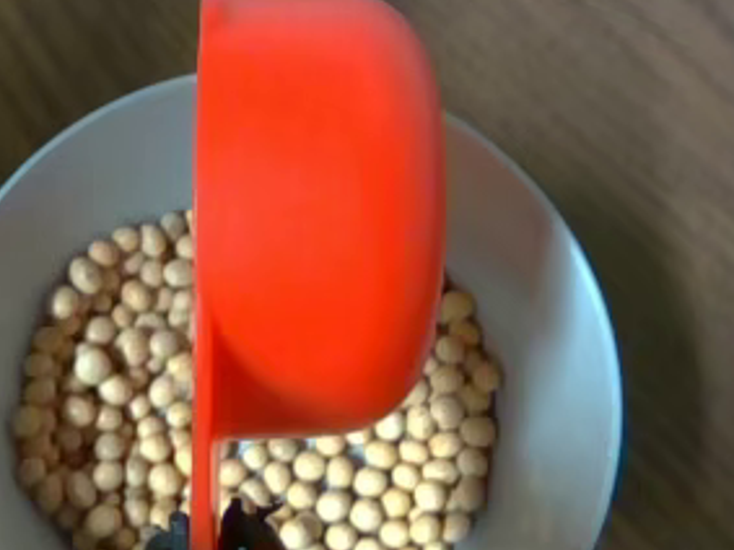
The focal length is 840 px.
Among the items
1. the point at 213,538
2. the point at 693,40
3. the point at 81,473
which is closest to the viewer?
the point at 213,538

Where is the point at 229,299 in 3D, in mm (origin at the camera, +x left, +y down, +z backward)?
(15, 3, -92)

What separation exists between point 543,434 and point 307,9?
0.093 metres

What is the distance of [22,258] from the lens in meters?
0.159

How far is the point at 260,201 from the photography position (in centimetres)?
9.2

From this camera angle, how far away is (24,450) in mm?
159

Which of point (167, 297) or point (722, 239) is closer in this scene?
point (167, 297)

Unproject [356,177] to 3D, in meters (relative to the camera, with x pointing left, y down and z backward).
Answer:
(0.002, -0.011, -0.095)

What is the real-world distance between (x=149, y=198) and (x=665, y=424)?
0.145 meters

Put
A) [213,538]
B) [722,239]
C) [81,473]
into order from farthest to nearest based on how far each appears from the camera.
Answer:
[722,239] → [81,473] → [213,538]

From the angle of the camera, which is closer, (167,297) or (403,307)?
(403,307)

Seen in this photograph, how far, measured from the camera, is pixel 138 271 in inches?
7.12

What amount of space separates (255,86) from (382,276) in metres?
0.026

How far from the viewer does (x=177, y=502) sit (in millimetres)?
169

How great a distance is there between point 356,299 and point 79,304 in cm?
9.7

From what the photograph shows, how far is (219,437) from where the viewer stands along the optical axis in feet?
0.327

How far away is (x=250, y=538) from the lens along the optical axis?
0.084 metres

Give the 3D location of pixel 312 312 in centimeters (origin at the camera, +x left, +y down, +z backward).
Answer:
(0.6, 0.4, -9.5)

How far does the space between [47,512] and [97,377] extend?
0.097 ft

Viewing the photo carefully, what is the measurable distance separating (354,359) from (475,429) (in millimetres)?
85

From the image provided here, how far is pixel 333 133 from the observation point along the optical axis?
9.5 centimetres

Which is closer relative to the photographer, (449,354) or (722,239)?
(449,354)

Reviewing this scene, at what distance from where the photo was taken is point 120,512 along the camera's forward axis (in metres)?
0.166
